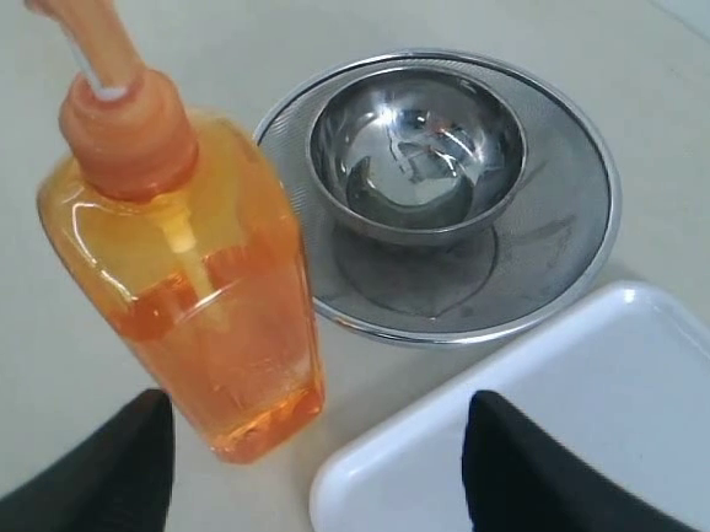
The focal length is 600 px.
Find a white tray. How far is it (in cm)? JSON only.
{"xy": [619, 377], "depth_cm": 36.1}
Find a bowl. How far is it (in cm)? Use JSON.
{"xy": [418, 148], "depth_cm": 41.3}
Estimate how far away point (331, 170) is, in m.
0.401
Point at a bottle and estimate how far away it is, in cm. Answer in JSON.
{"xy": [166, 214], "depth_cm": 19.4}
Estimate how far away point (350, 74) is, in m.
0.419
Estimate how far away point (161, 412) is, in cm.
10.4
